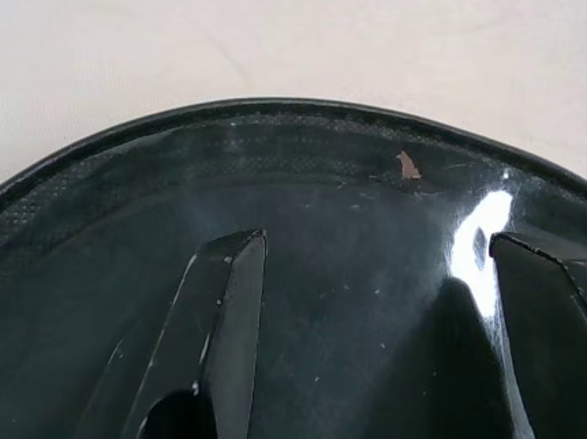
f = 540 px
> Point (478,379) to point (265,167), how far?
a. 0.058 m
b. 0.035 m
c. 0.021 m
a
> Is point (501,237) located more distant from the camera compared to point (34,113)?
a. Yes
b. No
b
> how much deeper in the frame is point (217,30) than point (265,167)
a. 0.048 m
b. 0.088 m
c. 0.027 m
a
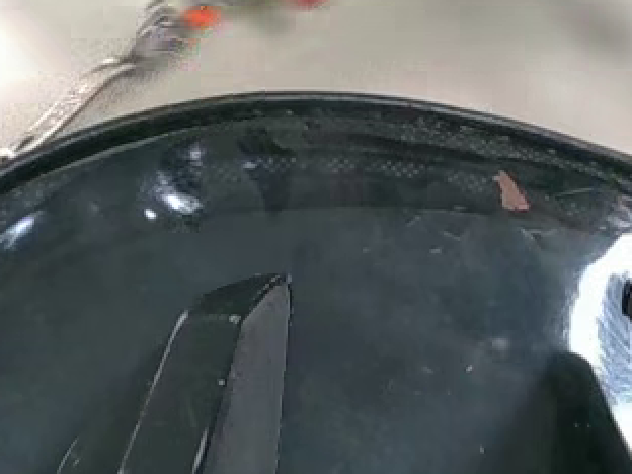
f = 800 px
> Point (551,420) to point (367,128), how far?
a. 0.012 m
b. 0.006 m
c. 0.026 m
d. 0.055 m
d
> Is point (489,88) located more distant from the camera compared to point (134,148)?
a. Yes
b. No
a
> how much deeper in the frame is point (367,128) than point (274,333)
a. 0.106 m
b. 0.031 m
c. 0.057 m
b
